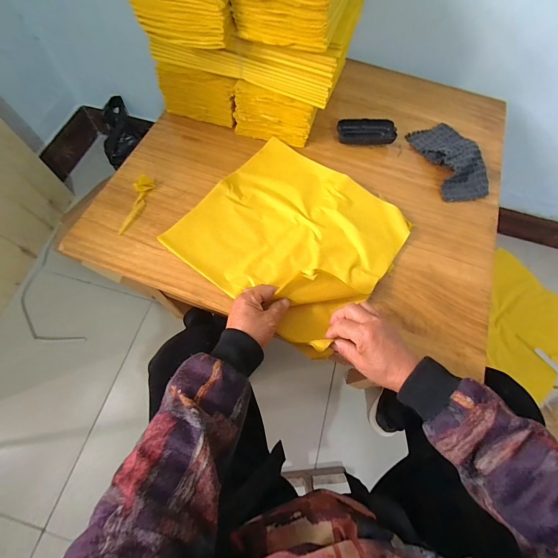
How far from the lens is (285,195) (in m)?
0.512

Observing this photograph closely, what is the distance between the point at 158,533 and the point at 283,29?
57.4 cm

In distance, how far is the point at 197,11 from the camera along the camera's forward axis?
1.305ft

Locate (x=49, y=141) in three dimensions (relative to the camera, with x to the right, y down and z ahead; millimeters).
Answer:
(-782, -466, 986)

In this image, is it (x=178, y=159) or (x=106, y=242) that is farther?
(x=178, y=159)

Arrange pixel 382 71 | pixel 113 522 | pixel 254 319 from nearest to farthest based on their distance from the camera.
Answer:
pixel 113 522
pixel 254 319
pixel 382 71

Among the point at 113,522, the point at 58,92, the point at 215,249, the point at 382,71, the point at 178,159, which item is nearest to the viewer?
the point at 113,522

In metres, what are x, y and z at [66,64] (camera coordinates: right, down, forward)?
(-0.713, -0.721, 0.975)

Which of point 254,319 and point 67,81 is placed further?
point 67,81

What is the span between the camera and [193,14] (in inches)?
15.85

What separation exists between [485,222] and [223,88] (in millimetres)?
521

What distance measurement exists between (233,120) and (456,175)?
0.426 metres

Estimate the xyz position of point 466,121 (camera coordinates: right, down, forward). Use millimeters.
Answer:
(388, -326, 600)

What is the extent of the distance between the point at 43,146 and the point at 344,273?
1120 millimetres

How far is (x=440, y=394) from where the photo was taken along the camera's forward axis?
0.323 meters

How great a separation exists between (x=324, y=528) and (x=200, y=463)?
149 millimetres

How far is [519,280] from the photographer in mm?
742

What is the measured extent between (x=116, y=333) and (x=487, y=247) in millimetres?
975

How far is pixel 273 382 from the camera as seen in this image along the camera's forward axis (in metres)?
0.828

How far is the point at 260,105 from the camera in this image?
0.515m

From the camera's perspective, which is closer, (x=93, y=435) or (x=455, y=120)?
(x=455, y=120)

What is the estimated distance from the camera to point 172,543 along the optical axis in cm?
22.4

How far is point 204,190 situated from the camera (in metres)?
0.521
